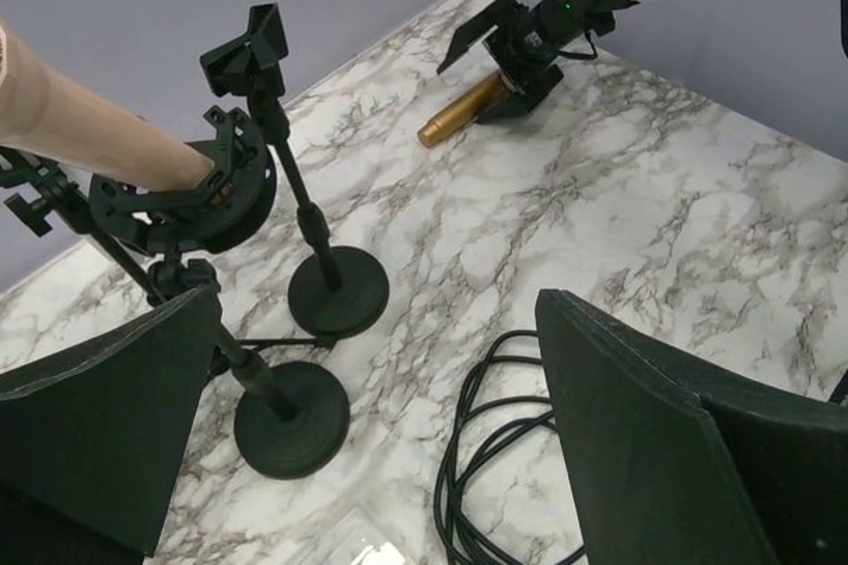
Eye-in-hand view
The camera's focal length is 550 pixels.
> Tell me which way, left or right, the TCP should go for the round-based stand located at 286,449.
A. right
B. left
B.
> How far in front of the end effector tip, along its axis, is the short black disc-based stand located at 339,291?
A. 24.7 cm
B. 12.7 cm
A.
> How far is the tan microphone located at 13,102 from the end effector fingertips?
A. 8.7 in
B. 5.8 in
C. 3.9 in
B.
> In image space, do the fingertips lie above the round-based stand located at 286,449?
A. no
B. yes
B.
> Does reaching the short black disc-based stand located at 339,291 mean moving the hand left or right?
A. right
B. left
B.
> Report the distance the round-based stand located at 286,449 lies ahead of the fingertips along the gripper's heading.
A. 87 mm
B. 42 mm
A.
